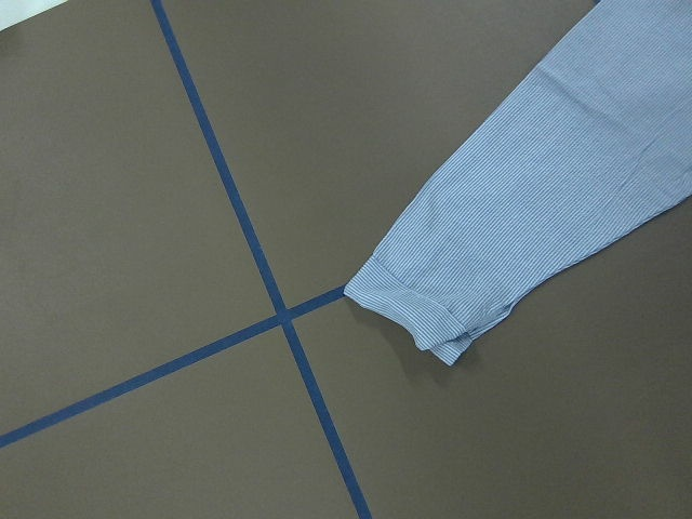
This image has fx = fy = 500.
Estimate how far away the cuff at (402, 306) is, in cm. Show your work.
Actual size ≈ 11.2 cm
Edges: (357, 273), (463, 351)
Size in the image = √((463 − 357)² + (351 − 273)²) = 132 px
Distance = focal length × actual size ÷ size in the image = 500 × 11.2 ÷ 132 = 42.4 cm
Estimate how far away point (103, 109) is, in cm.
49.8
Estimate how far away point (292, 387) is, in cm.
43.9
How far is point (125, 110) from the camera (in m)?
0.496
